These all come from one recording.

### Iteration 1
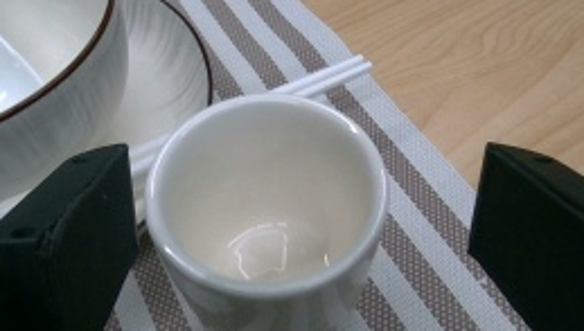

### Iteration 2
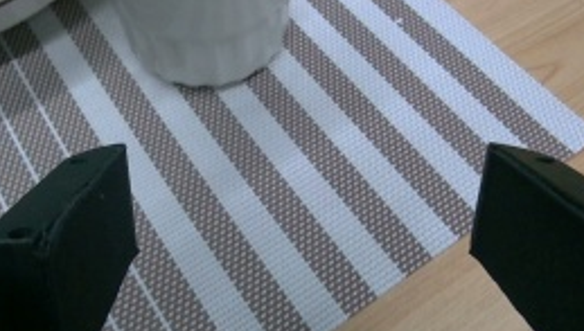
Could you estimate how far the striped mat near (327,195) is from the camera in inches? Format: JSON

{"answer_in": 6.5}

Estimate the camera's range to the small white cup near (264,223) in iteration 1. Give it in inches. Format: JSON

{"answer_in": 7.2}

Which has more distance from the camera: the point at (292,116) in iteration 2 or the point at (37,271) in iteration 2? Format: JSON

{"answer": "point at (292,116) in iteration 2"}

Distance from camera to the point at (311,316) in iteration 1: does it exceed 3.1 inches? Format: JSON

{"answer": true}

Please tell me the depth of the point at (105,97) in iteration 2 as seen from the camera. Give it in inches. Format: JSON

{"answer_in": 7.2}

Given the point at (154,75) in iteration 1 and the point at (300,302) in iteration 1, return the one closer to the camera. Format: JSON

{"answer": "point at (300,302) in iteration 1"}

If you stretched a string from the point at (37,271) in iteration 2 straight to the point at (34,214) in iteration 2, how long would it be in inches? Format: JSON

{"answer_in": 0.4}

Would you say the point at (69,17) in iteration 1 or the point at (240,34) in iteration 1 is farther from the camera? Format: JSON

{"answer": "point at (240,34) in iteration 1"}

